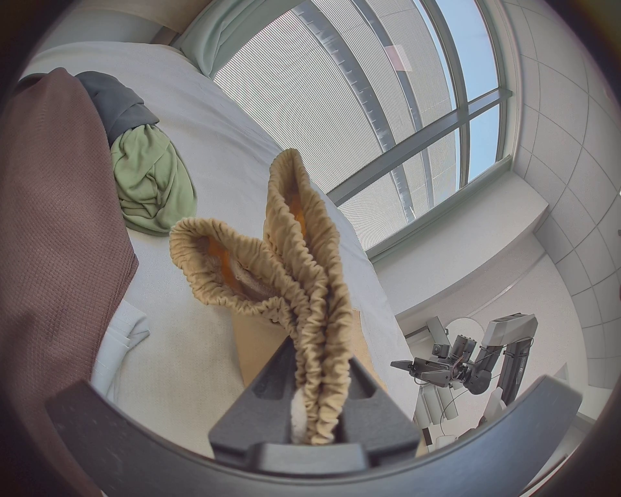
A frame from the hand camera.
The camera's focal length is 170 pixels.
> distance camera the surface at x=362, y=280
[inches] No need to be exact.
28 in.
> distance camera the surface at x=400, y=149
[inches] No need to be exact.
48 in.
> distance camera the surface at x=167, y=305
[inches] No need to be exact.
4 in.
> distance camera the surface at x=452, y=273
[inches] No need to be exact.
61 in.
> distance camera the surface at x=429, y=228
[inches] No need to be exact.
73 in.
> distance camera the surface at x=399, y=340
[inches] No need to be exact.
28 in.
